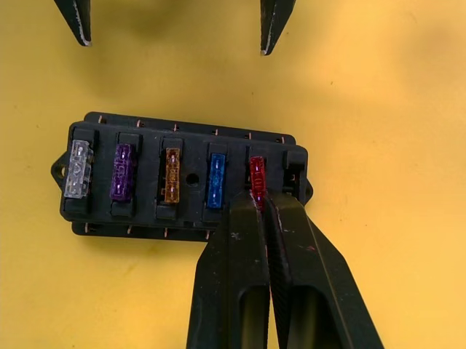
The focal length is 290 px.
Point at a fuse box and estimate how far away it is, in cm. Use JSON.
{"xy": [135, 177], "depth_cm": 10.8}
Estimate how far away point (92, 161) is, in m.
0.104
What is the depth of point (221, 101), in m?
0.139
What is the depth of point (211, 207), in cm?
10.8
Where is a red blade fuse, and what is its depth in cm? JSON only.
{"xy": [256, 161], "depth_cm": 10.8}
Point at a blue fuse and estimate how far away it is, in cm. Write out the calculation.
Position in the image: (217, 160)
Endpoints: (214, 207), (219, 153)
Size in pixels = √((219 - 214)² + (207 - 153)²) = 54 px
Real size ≈ 2.1 cm
Distance = focal length × real size / size in pixels = 290 × 2.1 / 54 = 11.3 cm
